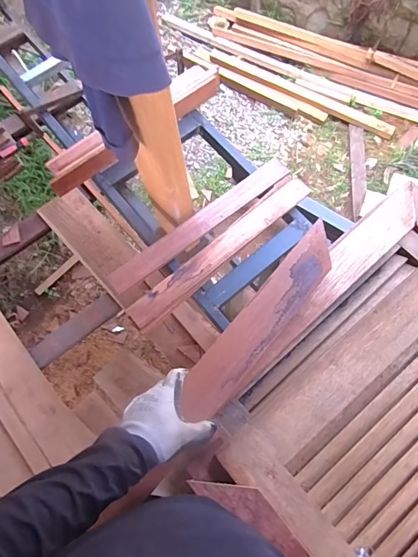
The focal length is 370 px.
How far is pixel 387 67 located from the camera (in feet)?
7.880

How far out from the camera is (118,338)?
6.917ft

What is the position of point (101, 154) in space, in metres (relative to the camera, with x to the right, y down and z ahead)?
(-0.311, -0.360, 1.120)

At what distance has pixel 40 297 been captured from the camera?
220.6cm

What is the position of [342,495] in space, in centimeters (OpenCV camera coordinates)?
(17.5, 28.5, 46.8)

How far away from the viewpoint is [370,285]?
0.621 m

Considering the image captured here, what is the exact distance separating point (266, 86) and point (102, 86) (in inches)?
91.23

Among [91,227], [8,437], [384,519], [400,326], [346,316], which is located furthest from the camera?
[91,227]

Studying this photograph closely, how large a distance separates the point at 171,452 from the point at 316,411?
0.200 m

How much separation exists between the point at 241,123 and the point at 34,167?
1.353 meters

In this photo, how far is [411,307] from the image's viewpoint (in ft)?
1.750

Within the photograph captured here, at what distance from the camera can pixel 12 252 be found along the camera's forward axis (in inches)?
60.47

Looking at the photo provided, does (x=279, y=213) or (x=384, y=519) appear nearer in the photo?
(x=384, y=519)

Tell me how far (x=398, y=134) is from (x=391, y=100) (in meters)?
0.213

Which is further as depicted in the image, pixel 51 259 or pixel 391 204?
pixel 51 259

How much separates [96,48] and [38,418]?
113.8cm

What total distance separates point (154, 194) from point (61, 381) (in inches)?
56.59

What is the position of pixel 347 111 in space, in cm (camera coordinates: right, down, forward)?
(91.2, -109.2, 246.5)

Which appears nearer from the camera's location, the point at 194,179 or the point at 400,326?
the point at 400,326

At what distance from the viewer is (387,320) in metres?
0.530

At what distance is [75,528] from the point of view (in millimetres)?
377

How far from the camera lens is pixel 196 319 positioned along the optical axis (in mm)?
1351

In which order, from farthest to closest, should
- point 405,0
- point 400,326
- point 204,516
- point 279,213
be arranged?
point 405,0 → point 279,213 → point 400,326 → point 204,516
